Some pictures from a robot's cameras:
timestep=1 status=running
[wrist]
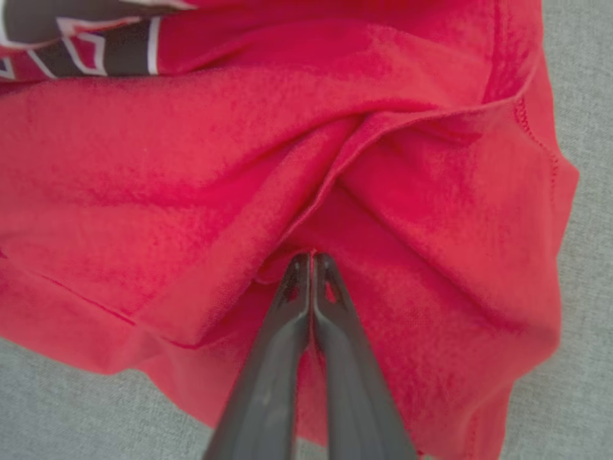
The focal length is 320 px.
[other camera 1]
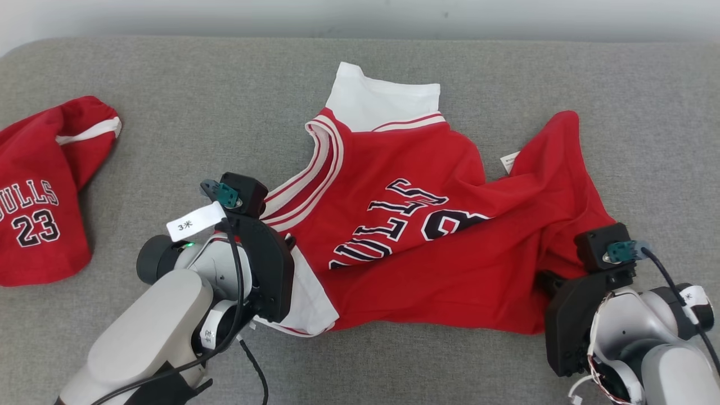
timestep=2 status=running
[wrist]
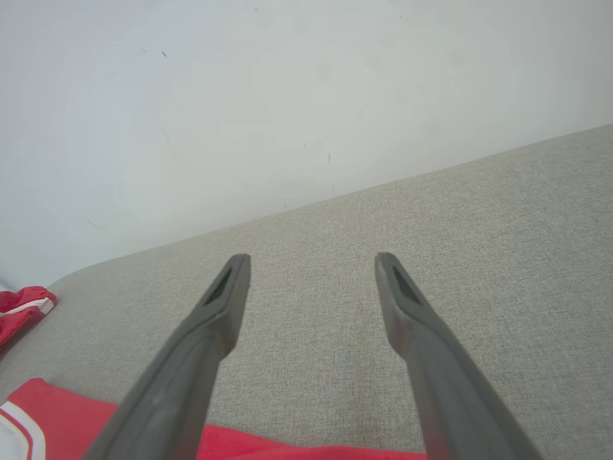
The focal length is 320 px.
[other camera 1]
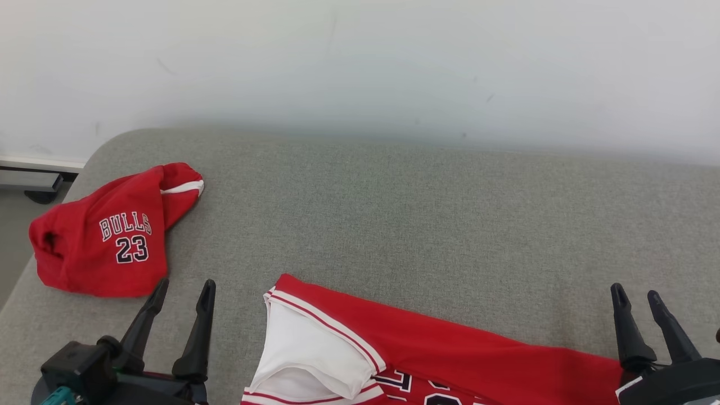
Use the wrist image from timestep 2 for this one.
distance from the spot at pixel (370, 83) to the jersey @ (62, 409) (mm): 525
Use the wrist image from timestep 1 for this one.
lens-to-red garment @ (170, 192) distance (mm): 110
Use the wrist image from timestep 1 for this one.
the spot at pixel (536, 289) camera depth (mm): 98
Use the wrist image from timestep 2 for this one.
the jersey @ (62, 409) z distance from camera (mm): 285
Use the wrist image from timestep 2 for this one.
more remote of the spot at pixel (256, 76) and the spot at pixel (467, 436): spot at pixel (256, 76)
